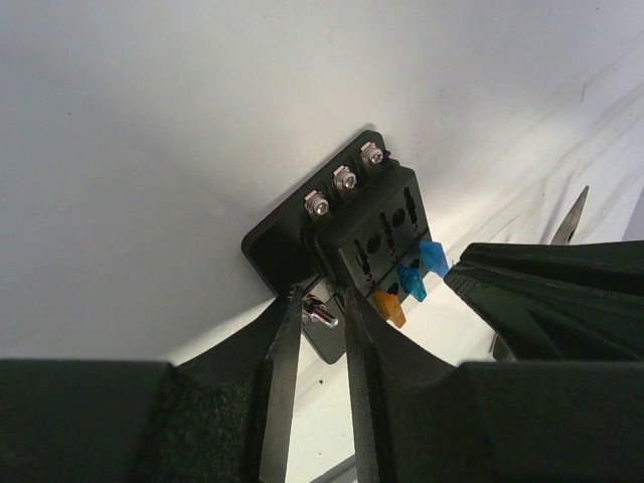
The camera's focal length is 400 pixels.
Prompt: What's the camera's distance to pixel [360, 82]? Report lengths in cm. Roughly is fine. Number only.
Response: 14

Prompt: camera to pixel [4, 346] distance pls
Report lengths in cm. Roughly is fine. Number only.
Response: 10

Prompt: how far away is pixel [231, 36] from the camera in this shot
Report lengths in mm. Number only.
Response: 107

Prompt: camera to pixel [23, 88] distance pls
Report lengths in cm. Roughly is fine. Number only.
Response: 8

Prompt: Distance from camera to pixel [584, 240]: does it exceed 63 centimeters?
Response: no

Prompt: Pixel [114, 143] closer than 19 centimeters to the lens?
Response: yes

